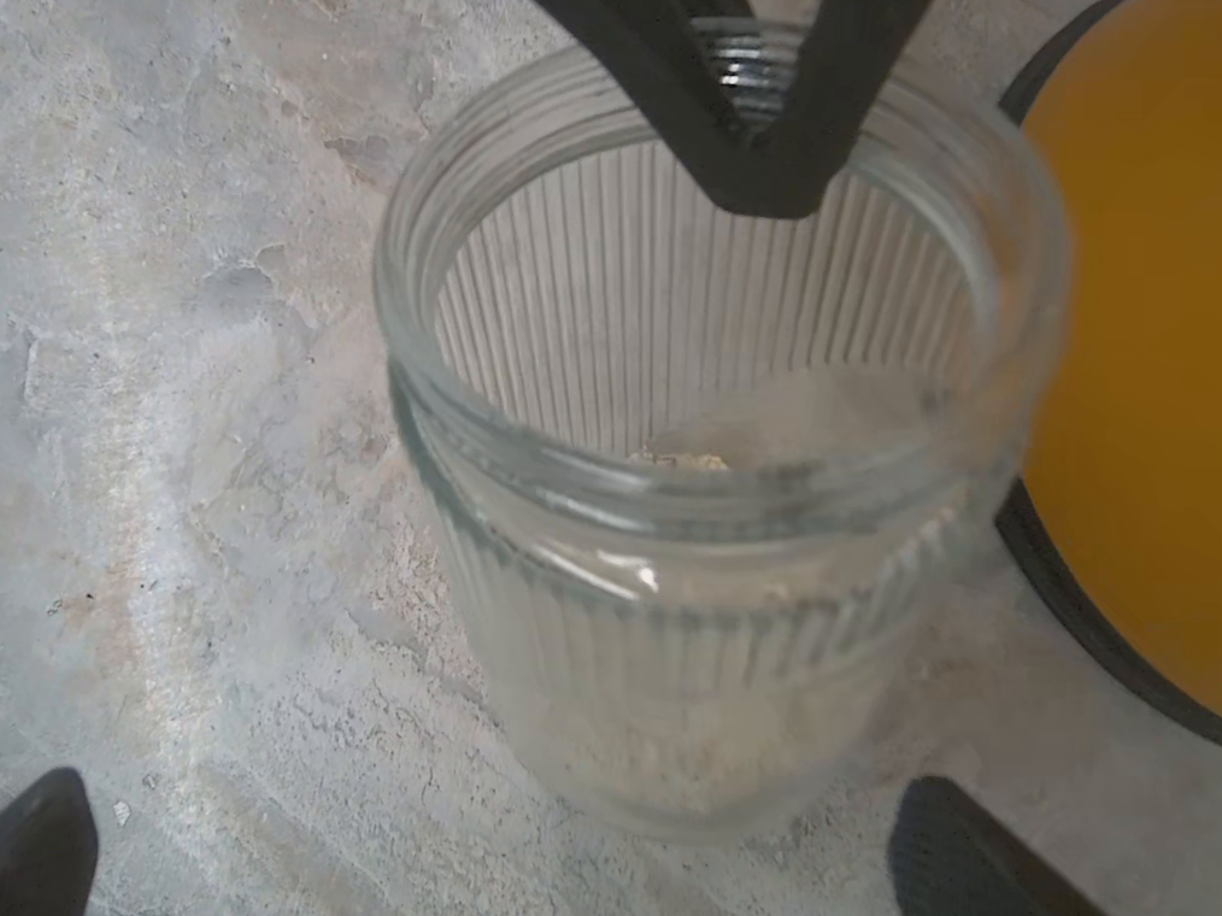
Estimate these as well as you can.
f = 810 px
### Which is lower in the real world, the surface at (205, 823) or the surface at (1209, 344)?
the surface at (205, 823)

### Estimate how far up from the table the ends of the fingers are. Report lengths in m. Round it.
approximately 0.14 m

